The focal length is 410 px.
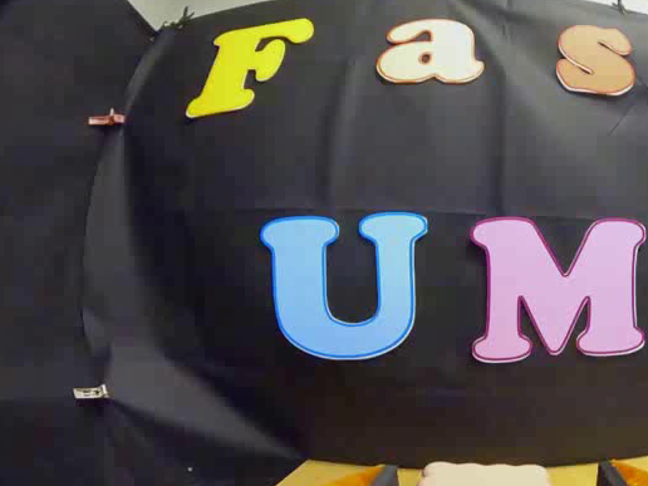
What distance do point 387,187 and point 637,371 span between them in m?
0.699

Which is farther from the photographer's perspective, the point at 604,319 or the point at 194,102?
the point at 194,102

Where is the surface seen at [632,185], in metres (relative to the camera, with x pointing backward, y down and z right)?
(-0.668, -0.160, 0.624)

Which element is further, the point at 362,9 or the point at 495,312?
the point at 362,9

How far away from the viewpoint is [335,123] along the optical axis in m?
0.897

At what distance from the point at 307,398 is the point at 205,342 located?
0.965ft

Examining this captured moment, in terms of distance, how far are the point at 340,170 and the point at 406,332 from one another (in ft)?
1.348

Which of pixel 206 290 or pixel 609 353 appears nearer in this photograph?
pixel 609 353

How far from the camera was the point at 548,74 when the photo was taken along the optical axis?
0.765 metres

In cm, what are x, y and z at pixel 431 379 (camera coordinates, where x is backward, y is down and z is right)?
(-77.5, 31.9, 20.7)

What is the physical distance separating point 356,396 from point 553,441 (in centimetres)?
44.9

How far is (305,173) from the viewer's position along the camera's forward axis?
0.902 m

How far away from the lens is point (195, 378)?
936 mm

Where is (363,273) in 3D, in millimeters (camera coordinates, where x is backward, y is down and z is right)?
(-830, 69, 81)

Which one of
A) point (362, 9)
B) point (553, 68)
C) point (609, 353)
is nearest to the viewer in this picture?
point (609, 353)

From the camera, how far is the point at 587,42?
2.535ft

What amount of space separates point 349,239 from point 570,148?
514mm

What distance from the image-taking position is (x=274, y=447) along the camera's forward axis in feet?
2.946

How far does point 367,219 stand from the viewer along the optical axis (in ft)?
2.752

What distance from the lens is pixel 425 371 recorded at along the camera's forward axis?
780 mm

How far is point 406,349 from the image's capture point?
79.7 centimetres

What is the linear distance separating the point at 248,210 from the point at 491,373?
671mm

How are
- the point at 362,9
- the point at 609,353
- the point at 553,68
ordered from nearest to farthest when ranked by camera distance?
the point at 609,353 → the point at 553,68 → the point at 362,9
